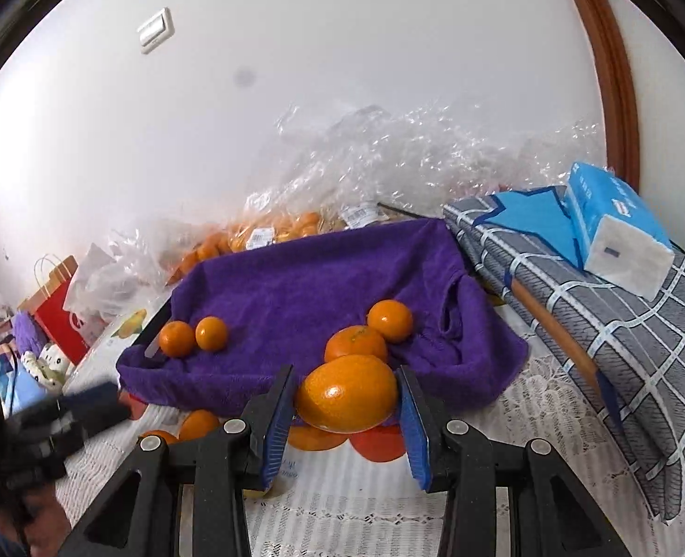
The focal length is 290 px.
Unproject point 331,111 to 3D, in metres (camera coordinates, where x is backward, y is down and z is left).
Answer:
(-0.405, -0.269, 0.019)

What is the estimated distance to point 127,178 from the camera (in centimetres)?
50.7

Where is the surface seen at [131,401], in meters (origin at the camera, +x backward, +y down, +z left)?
(-0.221, 0.124, 0.223)

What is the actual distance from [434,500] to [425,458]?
8.2cm

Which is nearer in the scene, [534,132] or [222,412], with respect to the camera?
[222,412]

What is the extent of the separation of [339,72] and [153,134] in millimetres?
393

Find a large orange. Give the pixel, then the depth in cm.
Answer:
(346, 392), 9.5 cm

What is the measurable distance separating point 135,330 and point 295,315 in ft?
0.939

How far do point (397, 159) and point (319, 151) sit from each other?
0.125 meters

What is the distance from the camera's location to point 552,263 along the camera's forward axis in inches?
6.73

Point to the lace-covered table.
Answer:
(504,430)

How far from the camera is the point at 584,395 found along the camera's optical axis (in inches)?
4.63

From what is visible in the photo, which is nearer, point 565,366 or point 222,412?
point 565,366

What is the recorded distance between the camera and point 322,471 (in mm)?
139

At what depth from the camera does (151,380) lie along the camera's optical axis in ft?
0.638

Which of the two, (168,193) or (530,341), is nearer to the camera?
(530,341)

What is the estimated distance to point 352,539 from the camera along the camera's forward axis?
0.326 ft

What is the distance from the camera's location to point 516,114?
0.347 m

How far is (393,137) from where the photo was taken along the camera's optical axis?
0.389 meters
